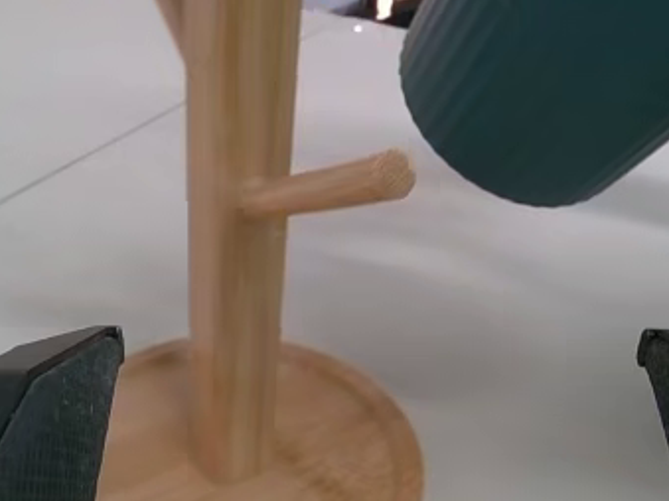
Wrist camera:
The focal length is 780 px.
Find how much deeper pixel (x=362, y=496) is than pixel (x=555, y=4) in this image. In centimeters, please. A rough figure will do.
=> About 7 cm.
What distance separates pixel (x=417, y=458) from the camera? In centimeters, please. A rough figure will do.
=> About 26 cm.
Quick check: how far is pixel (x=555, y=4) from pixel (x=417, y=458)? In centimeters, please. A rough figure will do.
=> About 15 cm.
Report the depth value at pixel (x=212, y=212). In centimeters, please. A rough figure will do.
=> About 19 cm.
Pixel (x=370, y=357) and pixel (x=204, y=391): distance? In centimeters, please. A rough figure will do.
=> About 11 cm.
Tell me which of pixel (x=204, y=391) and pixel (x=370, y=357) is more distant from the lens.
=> Pixel (x=370, y=357).
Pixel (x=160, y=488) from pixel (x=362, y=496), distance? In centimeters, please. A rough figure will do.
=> About 6 cm.
